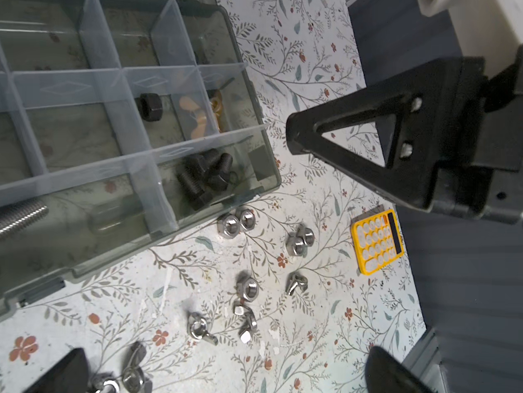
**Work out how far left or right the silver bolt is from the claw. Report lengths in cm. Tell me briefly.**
Best guess: 15.0 centimetres left.

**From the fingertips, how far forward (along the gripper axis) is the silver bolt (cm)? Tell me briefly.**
Roughly 10.4 centimetres ahead of the tips.

